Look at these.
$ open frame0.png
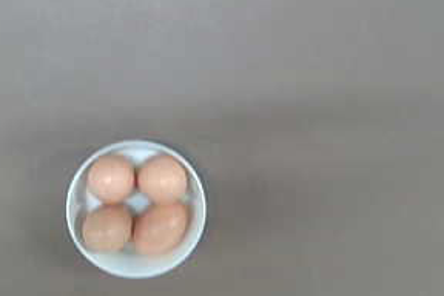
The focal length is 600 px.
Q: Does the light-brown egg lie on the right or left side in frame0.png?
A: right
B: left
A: B
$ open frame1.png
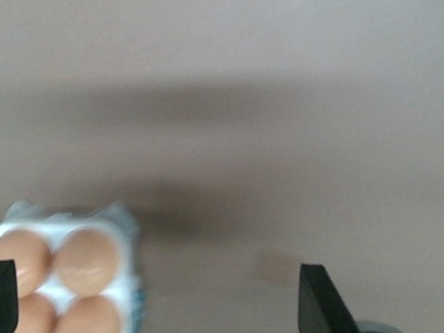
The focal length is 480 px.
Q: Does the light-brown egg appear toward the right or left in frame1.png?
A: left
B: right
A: A
